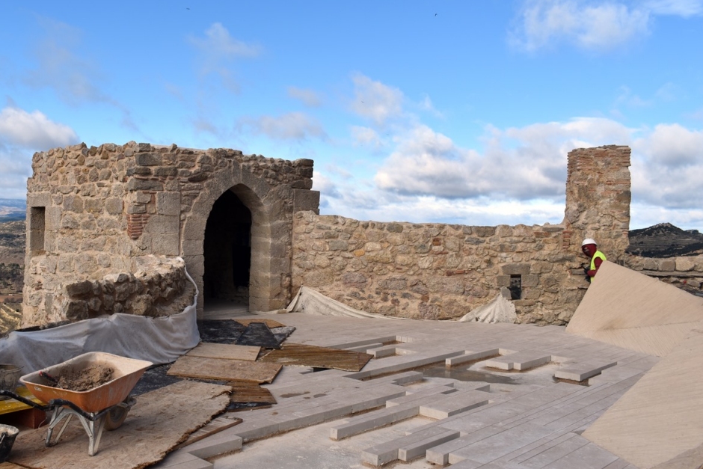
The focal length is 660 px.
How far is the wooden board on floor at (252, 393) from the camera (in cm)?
517.6
